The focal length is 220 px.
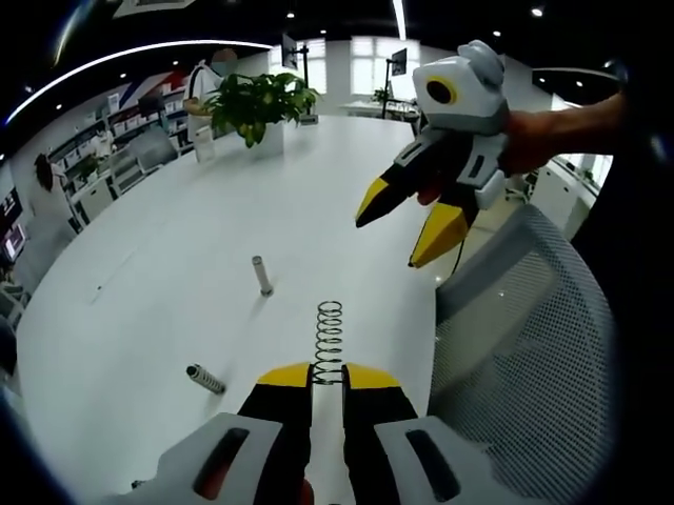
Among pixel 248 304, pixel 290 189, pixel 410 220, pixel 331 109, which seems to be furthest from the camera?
pixel 331 109

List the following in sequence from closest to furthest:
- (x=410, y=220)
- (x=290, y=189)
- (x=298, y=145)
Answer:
(x=410, y=220), (x=290, y=189), (x=298, y=145)

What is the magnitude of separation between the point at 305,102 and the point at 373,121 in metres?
0.951

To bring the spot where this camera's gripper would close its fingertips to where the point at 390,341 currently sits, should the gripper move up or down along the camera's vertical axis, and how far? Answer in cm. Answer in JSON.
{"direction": "down", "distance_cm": 2.8}

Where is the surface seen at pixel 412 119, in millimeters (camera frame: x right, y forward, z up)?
(1061, 2363, 1888)

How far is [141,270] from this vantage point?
11.99 inches

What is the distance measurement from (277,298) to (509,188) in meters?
3.619

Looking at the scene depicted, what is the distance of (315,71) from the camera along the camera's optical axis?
3799 mm

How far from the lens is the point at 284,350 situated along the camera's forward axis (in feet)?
0.726

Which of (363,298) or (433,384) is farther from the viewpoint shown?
(363,298)

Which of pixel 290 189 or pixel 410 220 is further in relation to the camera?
pixel 290 189

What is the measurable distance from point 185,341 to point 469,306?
1.155 ft

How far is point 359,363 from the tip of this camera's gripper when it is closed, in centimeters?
10.9

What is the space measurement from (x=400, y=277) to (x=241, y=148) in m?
0.903

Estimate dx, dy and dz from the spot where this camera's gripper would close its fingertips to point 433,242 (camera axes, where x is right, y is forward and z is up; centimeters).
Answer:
(6.0, 1.4, 7.1)

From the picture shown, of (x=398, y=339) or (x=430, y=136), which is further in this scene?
(x=398, y=339)

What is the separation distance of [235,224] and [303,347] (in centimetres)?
28.1

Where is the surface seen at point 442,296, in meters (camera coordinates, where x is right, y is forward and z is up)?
(0.150, 0.273, -0.046)

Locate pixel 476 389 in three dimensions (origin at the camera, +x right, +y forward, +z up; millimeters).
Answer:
(151, 168, -133)

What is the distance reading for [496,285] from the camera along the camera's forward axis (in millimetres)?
201

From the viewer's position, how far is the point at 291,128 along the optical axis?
1.110m

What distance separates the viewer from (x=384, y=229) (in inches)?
14.75

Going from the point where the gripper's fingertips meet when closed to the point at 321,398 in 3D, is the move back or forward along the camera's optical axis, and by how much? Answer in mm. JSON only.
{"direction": "forward", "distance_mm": 70}

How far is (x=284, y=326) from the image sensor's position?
24.3cm

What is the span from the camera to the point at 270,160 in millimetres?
666

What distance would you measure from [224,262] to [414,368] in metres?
0.299

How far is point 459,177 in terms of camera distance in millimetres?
133
